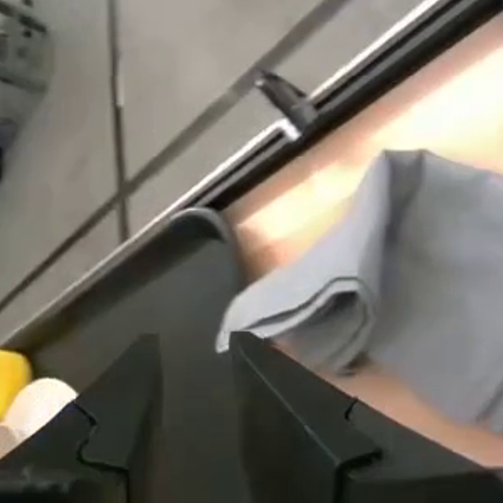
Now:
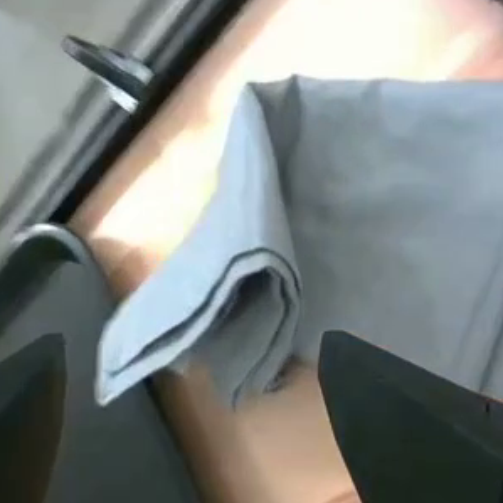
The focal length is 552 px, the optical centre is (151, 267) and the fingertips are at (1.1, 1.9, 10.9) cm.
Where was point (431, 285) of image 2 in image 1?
[478, 328]
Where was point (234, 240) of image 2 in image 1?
[340, 265]
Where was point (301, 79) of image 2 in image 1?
[428, 155]
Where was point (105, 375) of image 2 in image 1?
[226, 332]
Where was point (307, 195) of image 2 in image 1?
[409, 242]
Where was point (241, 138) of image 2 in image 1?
[367, 190]
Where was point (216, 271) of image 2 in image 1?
[322, 282]
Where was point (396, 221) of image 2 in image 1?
[467, 278]
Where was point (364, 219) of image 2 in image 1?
[444, 270]
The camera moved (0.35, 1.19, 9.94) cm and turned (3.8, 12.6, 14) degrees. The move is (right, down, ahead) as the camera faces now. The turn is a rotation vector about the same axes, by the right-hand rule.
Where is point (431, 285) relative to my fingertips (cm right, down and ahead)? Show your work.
In image 1: (478, 328)
Lens distortion: small
Without the rotation = (478, 328) rotated by (-3.8, -12.6, -14) degrees = (341, 298)
Shift in x = 341 - 431 = -90 px
Pixels from centre = 341 - 151 = 190 px
Depth = (focal length · move right - pixels from centre · move ahead) / shift = (552 · 0.35 - 190 · 9.94) / (-90) = (193.2 - 1888.6) / (-90) = -1695.4 / (-90) = 18.8 cm
Right of the camera = (x - centre x) · depth / focal length = (431 - 151) · 18.8 / 552 = 9.5 cm
Down from the camera = (y - centre y) · depth / focal length = (285 - 267) · 18.8 / 552 = 0.6 cm
From the fingertips = (right, down, depth) - fingertips = (9.5, 0.6, 18.8) - (1.1, 1.9, 10.9) = (8.4, -1.3, 7.9) cm
Would closing now pinch that exact spot? no
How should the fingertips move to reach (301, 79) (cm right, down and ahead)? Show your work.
In image 1: (428, 155)
Lens distortion: small
Without the rotation = (428, 155) rotated by (-3.8, -12.6, -14) degrees = (261, 155)
Shift in y = 155 - 79 = 76 px
Pixels from centre = 155 - 267 = -112 px
Depth = (focal length · move down - pixels from centre · move ahead) / shift = (552 · 1.19 - (-112) · 9.94) / 76 = (656.88 - (-1113.28)) / 76 = 1770.16 / 76 = 23.3 cm
Right of the camera = (x - centre x) · depth / focal length = (301 - 151) · 23.3 / 552 = 6.3 cm
Down from the camera = (y - centre y) · depth / focal length = (79 - 267) · 23.3 / 552 = -7.9 cm
From the fingertips = (right, down, depth) - fingertips = (6.3, -7.9, 23.3) - (1.1, 1.9, 10.9) = (5.2, -9.8, 12.4) cm
Would closing now pinch that exact spot? no
